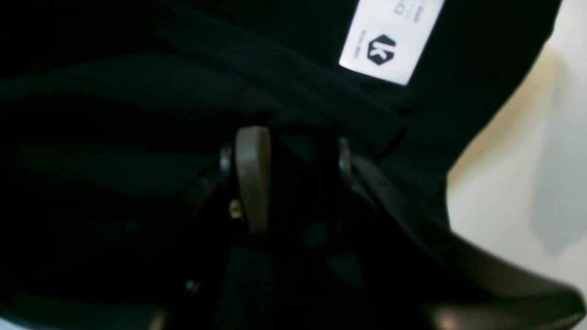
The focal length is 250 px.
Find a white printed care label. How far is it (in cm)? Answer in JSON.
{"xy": [378, 56], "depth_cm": 11.3}
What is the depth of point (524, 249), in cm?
14.1
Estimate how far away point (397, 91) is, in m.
0.116
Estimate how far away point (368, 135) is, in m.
0.115
